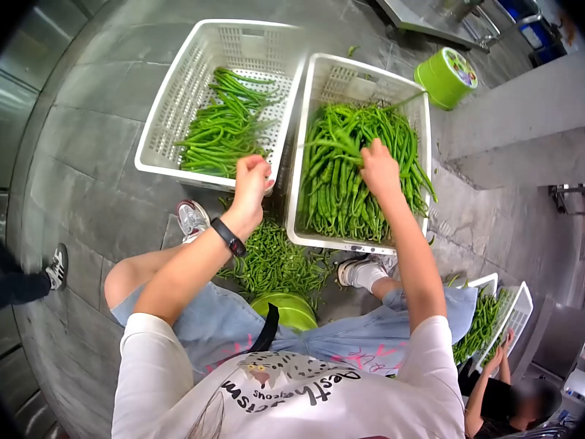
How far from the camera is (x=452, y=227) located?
2.812ft

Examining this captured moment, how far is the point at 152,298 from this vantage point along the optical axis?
0.846ft

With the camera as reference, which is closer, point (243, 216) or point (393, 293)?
point (243, 216)

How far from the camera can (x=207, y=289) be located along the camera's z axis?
41.5 cm

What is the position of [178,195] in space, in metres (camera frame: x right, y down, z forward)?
(-0.427, -0.093, 0.761)

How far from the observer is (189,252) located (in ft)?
0.935

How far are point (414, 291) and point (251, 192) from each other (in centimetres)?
30.5

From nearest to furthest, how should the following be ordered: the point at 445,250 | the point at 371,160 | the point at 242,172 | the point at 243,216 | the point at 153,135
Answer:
the point at 243,216, the point at 242,172, the point at 371,160, the point at 153,135, the point at 445,250

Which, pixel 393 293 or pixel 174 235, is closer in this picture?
pixel 393 293

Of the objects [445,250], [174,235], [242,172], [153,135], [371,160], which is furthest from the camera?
[445,250]

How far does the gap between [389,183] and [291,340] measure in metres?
0.399

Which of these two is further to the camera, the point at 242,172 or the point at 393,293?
the point at 393,293

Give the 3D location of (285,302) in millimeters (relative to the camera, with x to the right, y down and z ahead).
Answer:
(-22, 267, 684)

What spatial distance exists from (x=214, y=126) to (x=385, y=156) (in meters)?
0.536

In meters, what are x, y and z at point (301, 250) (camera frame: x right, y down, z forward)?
(0.032, 0.109, 0.781)

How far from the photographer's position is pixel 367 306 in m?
0.822

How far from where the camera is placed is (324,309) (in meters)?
0.812

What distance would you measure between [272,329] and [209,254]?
267mm

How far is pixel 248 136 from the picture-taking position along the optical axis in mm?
709

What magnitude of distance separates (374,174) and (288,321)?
45.3 cm

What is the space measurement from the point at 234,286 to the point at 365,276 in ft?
1.532

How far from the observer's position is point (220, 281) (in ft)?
2.543

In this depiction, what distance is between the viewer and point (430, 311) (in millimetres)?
293
